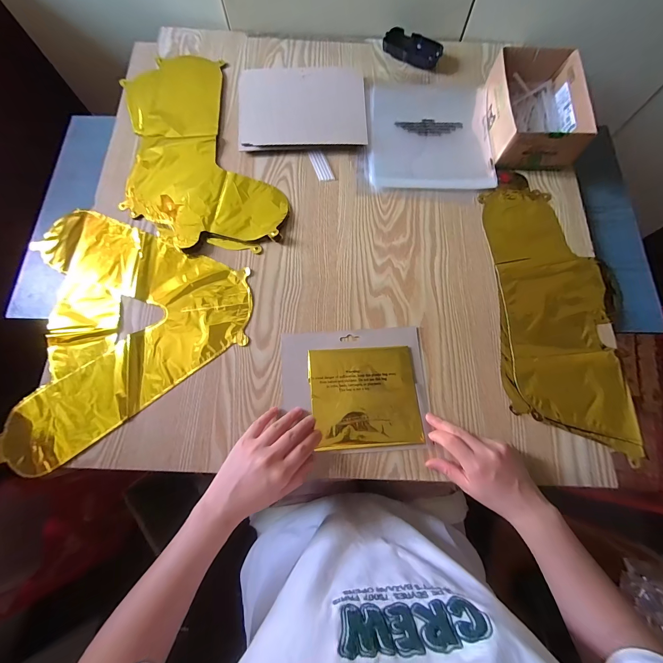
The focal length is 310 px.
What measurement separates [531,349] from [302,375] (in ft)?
1.074

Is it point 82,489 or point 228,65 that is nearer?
point 228,65

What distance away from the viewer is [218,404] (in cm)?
41.8

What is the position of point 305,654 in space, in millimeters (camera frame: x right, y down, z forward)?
(-18, 228, 217)

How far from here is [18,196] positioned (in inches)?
34.38

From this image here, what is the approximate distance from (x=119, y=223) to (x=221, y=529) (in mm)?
479

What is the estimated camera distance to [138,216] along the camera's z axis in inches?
19.79

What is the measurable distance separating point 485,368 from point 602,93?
862 mm

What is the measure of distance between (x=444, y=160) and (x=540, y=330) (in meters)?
0.322

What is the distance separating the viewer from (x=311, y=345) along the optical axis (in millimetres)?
438

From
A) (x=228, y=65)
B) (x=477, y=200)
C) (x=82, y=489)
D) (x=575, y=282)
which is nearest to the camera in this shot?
(x=575, y=282)

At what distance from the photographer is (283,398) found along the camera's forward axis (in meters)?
0.418

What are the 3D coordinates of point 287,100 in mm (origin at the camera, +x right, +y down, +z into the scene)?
(-80, -414, 552)

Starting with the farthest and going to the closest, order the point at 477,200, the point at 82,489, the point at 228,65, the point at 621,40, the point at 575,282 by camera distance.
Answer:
the point at 82,489 → the point at 621,40 → the point at 228,65 → the point at 477,200 → the point at 575,282

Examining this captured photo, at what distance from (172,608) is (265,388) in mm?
236

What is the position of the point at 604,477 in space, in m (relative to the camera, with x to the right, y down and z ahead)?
(0.351, 0.187, 0.395)

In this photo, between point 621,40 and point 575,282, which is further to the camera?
point 621,40

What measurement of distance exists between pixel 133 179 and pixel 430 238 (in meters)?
0.507

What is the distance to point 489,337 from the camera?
1.467 ft

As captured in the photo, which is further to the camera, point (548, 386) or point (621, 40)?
point (621, 40)

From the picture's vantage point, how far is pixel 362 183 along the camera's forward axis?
51.9cm

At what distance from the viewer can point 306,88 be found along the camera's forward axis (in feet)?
1.832

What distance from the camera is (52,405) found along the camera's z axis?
42.2 centimetres
